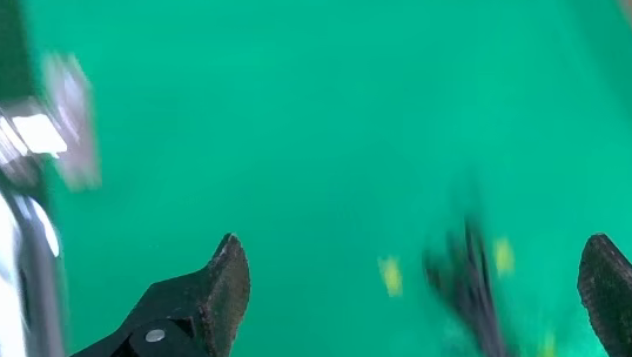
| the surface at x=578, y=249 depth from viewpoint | 11 inches |
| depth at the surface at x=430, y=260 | 11 inches |
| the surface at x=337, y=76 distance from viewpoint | 13 inches |
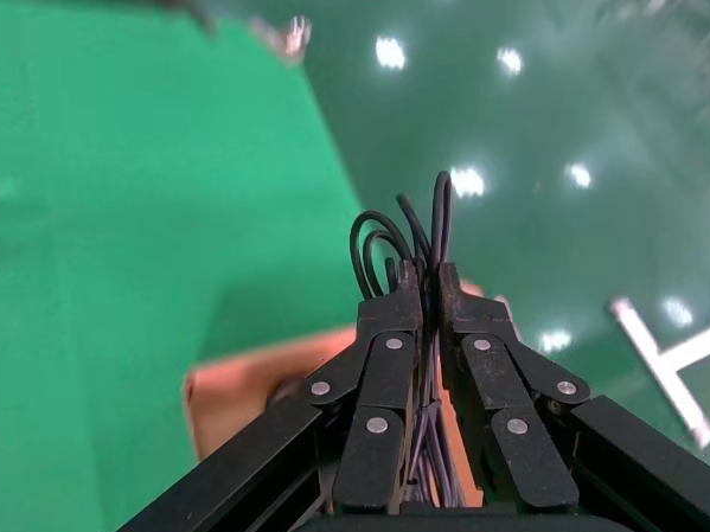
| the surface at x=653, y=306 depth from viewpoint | 27 inches |
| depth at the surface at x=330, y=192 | 21 inches |
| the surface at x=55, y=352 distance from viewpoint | 14 inches |
